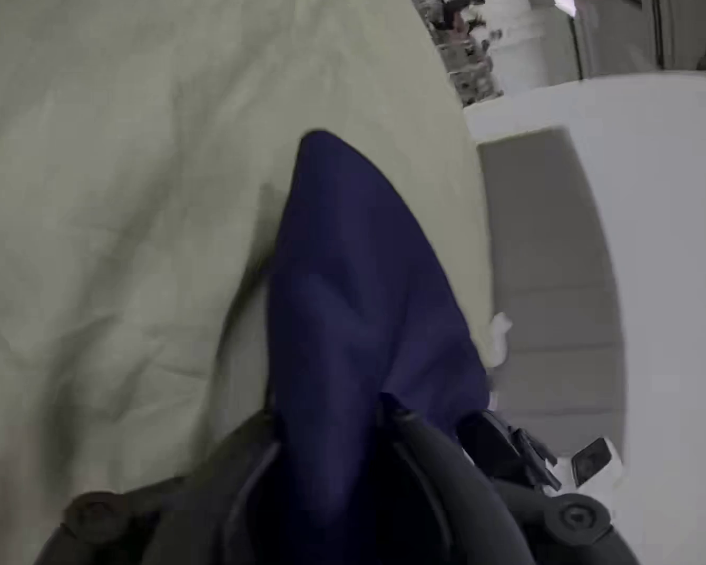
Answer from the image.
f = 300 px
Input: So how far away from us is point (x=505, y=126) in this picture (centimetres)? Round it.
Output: 115 centimetres from the camera.
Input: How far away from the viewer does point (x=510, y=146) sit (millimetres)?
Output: Close to 941 millimetres.
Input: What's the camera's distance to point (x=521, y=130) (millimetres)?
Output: Its depth is about 943 millimetres.
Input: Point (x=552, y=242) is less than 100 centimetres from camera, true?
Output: yes
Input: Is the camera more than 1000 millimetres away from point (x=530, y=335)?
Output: no
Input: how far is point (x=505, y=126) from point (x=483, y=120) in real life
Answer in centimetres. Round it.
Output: approx 13 centimetres
